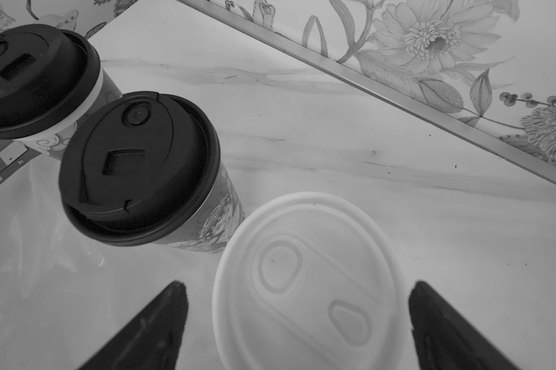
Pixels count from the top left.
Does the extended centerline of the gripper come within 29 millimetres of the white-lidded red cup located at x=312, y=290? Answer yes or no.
yes
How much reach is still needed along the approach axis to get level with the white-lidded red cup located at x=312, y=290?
about 11 millimetres
